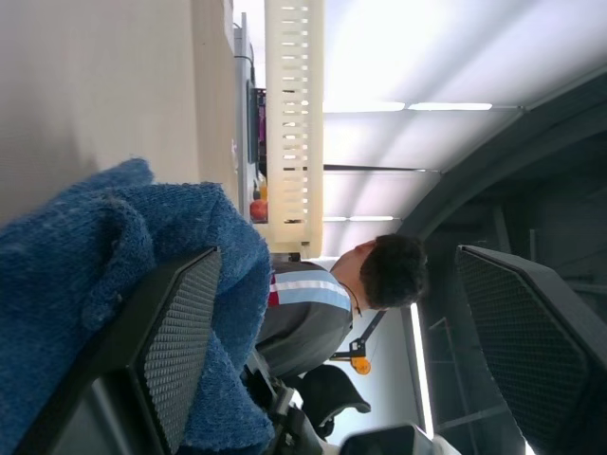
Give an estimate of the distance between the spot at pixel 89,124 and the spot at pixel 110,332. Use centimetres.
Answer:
9.4
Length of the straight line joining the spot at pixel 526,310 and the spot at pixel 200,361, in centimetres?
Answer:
7.4
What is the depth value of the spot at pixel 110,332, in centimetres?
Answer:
6.2
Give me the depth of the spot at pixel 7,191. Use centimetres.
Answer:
7.9
